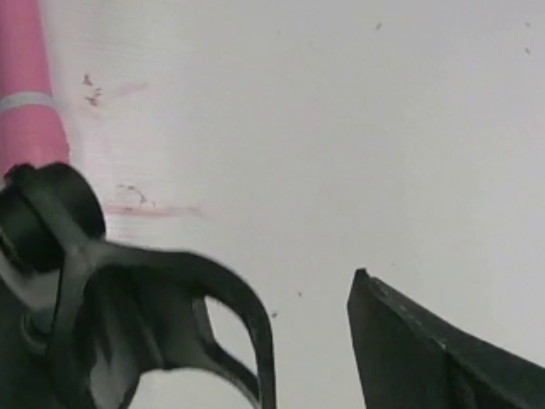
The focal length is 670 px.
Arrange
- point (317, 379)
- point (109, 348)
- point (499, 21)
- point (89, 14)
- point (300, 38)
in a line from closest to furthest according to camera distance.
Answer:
1. point (109, 348)
2. point (317, 379)
3. point (89, 14)
4. point (300, 38)
5. point (499, 21)

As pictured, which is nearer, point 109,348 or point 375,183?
point 109,348

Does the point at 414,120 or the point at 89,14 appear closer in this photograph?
the point at 89,14

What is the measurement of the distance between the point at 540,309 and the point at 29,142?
0.378 metres

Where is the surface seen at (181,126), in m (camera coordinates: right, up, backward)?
(-0.064, 0.054, -0.465)

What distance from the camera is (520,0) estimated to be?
0.597 m

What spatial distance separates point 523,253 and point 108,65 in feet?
1.099

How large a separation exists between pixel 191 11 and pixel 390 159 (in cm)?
18.5

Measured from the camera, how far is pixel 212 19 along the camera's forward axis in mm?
499

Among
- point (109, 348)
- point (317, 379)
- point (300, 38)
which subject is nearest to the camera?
point (109, 348)

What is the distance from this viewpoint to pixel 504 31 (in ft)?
1.907

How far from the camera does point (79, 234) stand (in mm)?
121

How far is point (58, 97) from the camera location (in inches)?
17.47

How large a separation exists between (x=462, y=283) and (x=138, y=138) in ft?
0.827

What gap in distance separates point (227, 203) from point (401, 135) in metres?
0.149

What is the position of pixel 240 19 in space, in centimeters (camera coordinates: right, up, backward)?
(-2.5, 14.0, -50.6)

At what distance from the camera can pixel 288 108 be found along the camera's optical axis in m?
0.496

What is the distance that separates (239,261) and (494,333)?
0.192 metres

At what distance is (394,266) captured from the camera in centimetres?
48.3

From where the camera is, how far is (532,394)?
0.086 m

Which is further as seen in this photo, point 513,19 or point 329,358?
point 513,19

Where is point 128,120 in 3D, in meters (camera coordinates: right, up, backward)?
(-0.100, 0.058, -0.455)

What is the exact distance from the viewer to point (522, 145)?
55.0 centimetres
